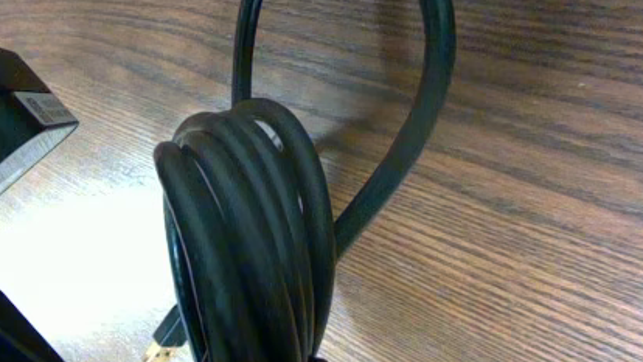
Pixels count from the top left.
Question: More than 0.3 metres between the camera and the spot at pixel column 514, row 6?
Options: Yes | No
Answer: No

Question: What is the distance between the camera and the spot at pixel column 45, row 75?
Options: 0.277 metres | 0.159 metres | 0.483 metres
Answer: 0.277 metres

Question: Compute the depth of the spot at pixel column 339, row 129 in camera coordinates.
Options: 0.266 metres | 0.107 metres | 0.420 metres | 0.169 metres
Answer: 0.169 metres

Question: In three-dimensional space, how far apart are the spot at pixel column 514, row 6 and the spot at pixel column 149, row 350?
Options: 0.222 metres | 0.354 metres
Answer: 0.222 metres

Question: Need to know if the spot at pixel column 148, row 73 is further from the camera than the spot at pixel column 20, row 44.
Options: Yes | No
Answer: No

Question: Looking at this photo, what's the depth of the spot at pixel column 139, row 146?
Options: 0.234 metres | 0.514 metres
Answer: 0.234 metres

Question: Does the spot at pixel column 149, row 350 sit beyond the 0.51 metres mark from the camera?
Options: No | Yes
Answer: No

